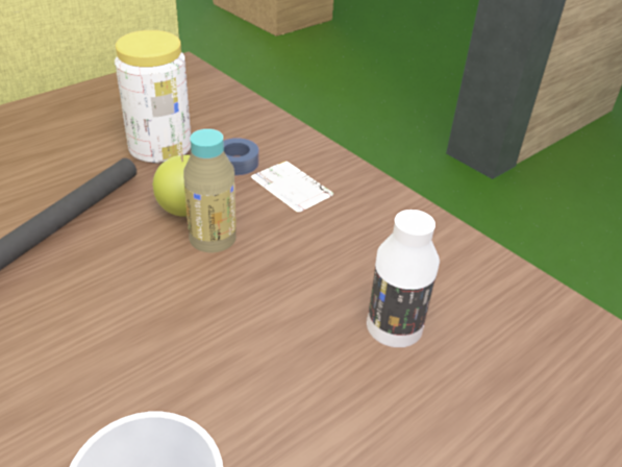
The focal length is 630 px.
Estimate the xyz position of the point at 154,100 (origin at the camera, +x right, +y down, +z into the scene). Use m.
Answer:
(-0.173, -0.147, 0.684)

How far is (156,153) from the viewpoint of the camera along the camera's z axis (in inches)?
28.62

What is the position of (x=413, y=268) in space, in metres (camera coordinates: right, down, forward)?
(0.079, 0.027, 0.489)

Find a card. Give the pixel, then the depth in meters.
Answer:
(292, 186), 0.718 meters

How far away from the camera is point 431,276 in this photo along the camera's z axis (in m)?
0.499

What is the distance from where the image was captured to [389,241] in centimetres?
50.0

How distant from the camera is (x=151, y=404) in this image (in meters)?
0.484

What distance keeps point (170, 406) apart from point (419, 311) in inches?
8.39

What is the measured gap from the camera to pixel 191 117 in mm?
832

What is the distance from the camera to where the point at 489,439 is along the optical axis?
1.570ft

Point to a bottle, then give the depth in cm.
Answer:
(403, 280), 49.4 cm

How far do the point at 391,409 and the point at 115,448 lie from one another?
21.4 centimetres

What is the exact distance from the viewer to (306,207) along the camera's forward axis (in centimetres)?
68.8

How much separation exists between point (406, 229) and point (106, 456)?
26.1 cm

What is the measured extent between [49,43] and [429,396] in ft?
2.397

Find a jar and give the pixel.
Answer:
[153, 95]

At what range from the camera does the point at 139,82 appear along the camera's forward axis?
670 mm
